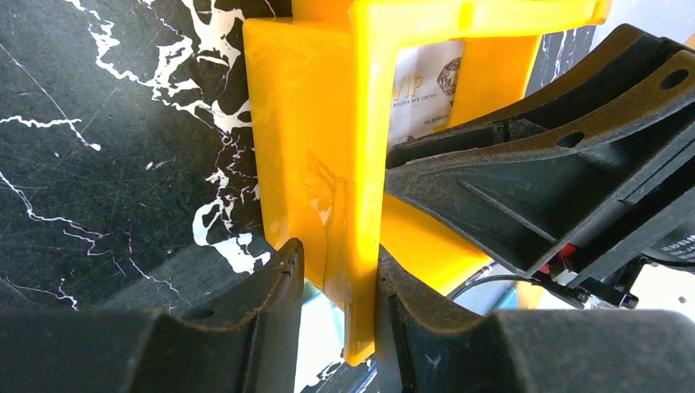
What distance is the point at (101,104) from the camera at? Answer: about 10.9 cm
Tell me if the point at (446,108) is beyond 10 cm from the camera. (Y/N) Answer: Y
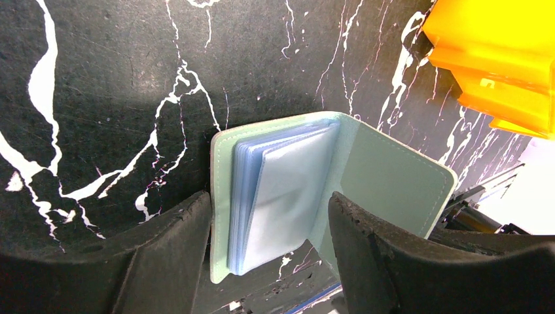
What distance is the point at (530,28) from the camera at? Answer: about 13.9 cm
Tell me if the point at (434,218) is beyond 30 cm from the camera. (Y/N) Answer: N
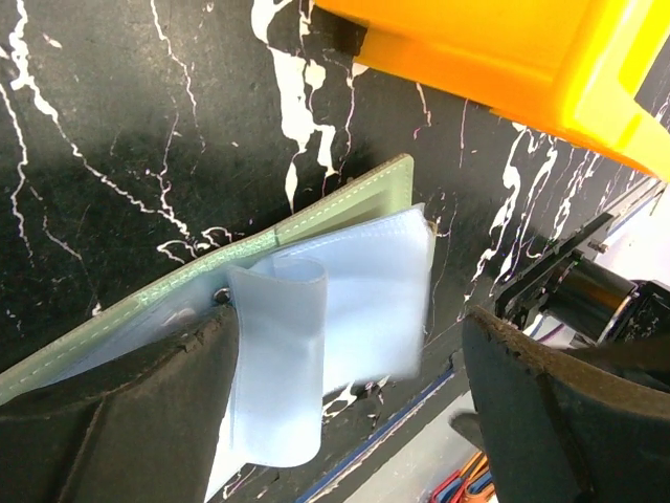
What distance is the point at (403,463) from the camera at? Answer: about 39.1 cm
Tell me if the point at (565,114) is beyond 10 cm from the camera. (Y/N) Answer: N
